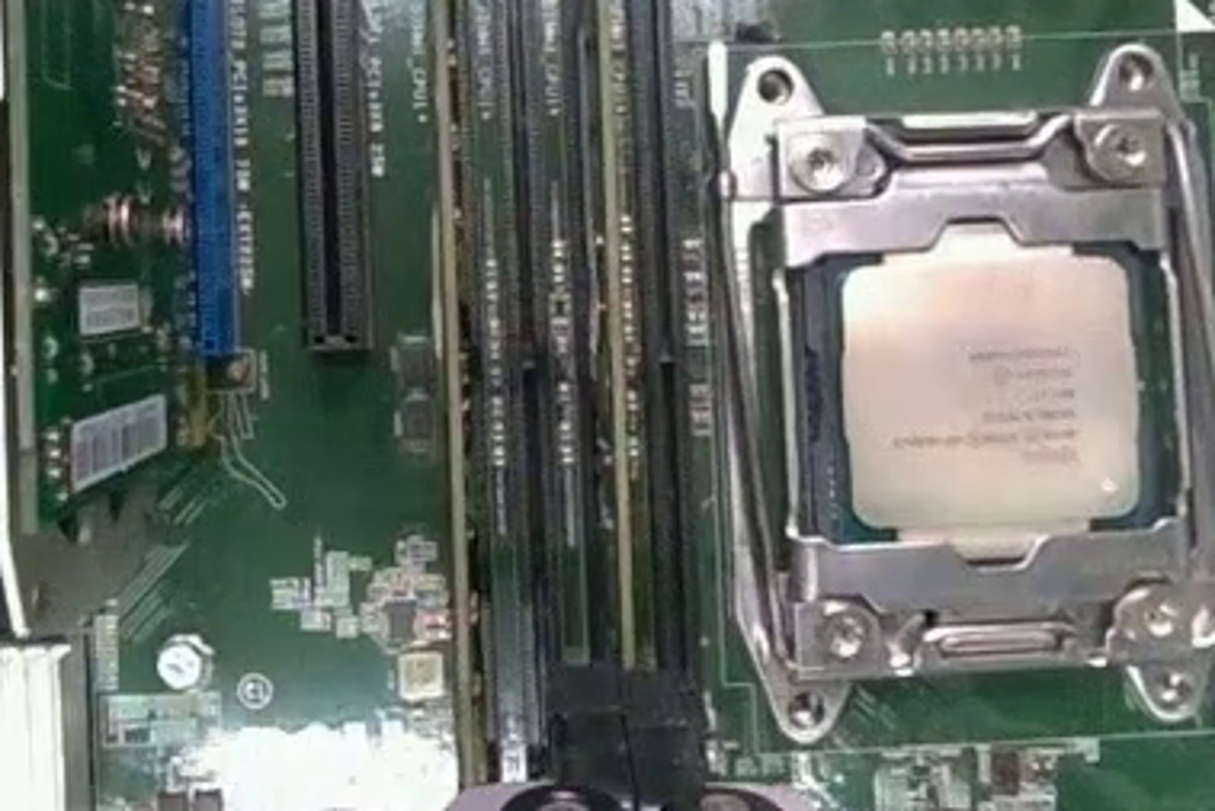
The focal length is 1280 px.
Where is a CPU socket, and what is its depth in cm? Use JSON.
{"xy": [985, 472], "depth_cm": 18.6}
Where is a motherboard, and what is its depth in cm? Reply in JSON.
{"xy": [373, 97], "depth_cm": 19.4}
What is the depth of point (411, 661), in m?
0.191
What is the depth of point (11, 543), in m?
0.124
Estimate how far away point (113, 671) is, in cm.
19.0
